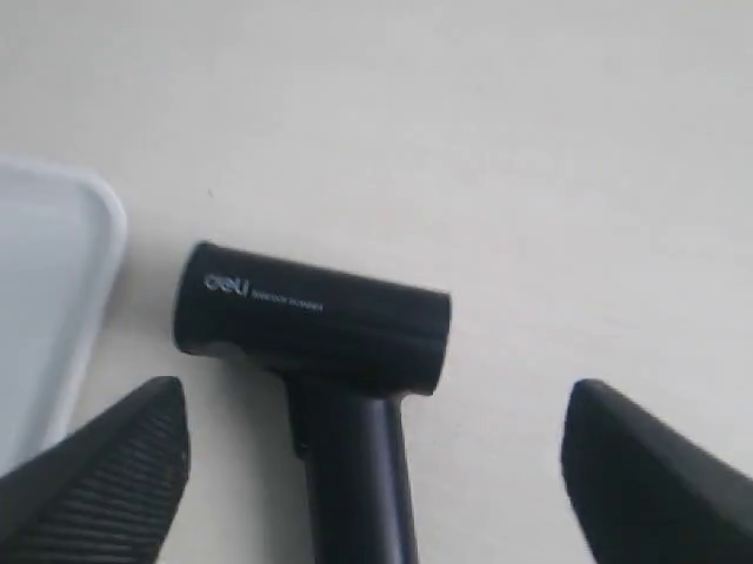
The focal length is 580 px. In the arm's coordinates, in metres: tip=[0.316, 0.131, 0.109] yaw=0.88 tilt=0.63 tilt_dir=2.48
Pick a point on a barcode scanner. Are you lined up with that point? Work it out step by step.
Barcode scanner: pixel (315, 323)
Going straight down, the gripper lands at: (374, 417)
Offset right in the image ~ -0.022 m
Offset up in the image ~ 0.033 m
Image right, in the arm's axes = (cos(yaw), sin(yaw)) = (cos(0.88), sin(0.88)) = (0.637, 0.771)
Image up, in the arm's axes = (-sin(yaw), cos(yaw)) = (-0.771, 0.637)
Move = offset right * image right + offset up * image up = -0.022 * (0.637, 0.771) + 0.033 * (-0.771, 0.637) = (-0.039, 0.004) m
New position = tip + move = (0.316, 0.131) + (-0.039, 0.004) = (0.277, 0.135) m
Distance to move = sqrt((-0.039)**2 + 0.004**2) = 0.039 m
Lined up (within 0.02 m)? 0.039 >= 0.02, so no
